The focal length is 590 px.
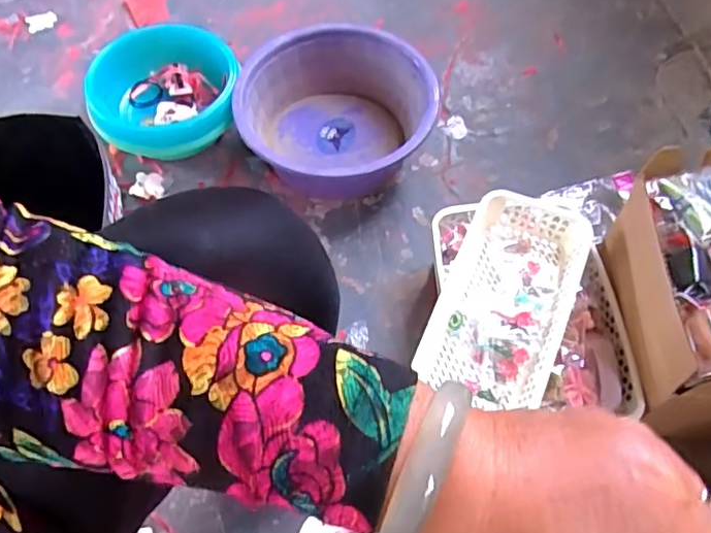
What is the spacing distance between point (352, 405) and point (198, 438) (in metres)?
0.059

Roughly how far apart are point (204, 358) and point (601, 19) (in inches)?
43.01

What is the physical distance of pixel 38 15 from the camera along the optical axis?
1178 millimetres

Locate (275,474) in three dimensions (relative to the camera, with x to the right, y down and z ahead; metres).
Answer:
(-0.029, 0.075, 0.209)

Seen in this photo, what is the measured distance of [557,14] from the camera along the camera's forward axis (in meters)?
1.077

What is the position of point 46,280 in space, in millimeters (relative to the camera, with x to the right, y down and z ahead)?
(-124, 6, 229)

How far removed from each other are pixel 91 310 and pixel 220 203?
0.392ft

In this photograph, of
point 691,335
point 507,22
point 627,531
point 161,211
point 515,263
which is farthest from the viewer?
point 507,22

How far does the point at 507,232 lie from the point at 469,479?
1.877 ft

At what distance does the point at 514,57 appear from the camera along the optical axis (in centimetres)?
103.0

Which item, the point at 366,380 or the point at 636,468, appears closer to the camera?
the point at 636,468

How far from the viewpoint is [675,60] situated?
3.447 ft

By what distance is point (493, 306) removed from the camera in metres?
0.674

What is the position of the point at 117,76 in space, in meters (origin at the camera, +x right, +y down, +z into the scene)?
(-0.411, -0.327, 1.005)

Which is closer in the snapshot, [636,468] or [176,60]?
[636,468]

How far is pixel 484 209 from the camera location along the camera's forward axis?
71.9 cm

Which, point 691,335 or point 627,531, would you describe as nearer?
point 627,531

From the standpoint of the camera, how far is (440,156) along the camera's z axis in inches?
38.31

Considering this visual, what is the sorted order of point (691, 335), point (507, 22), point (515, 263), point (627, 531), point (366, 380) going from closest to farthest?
point (627, 531)
point (366, 380)
point (691, 335)
point (515, 263)
point (507, 22)

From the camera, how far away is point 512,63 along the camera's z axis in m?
1.023

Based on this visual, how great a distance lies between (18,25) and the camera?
1172mm

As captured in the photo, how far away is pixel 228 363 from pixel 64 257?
0.086m

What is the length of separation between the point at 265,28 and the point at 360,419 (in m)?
1.043
